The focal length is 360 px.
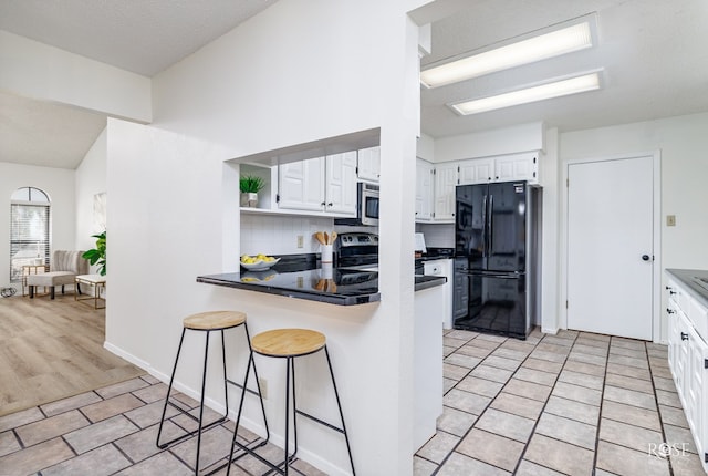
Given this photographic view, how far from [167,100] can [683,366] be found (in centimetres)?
408

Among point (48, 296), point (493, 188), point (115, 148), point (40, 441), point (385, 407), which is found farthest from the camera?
point (48, 296)

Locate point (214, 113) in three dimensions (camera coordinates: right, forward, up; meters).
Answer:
(-0.95, 2.46, 0.85)

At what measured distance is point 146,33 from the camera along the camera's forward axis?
232 cm

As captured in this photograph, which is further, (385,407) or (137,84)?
(137,84)

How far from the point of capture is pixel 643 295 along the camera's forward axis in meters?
4.04

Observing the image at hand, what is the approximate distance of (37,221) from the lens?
23.3 ft

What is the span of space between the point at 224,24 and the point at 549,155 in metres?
3.84

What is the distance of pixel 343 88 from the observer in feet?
5.70

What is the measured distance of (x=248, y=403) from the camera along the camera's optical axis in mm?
2213

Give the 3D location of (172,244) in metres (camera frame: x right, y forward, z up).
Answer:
(-1.38, 2.75, -0.05)

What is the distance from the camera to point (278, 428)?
2.04 metres

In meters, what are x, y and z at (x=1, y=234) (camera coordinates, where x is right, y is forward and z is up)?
(-6.43, 6.60, 0.07)

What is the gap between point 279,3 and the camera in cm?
205

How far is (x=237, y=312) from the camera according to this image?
7.13 ft

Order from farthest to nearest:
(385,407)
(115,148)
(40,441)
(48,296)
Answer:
1. (48,296)
2. (115,148)
3. (40,441)
4. (385,407)

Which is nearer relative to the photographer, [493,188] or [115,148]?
[115,148]

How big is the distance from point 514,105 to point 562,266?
217cm

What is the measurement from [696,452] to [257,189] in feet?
10.2

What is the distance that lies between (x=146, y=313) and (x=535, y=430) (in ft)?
9.83

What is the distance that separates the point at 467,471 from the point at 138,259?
9.57ft

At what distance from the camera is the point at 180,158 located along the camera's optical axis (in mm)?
2697

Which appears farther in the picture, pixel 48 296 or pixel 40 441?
pixel 48 296
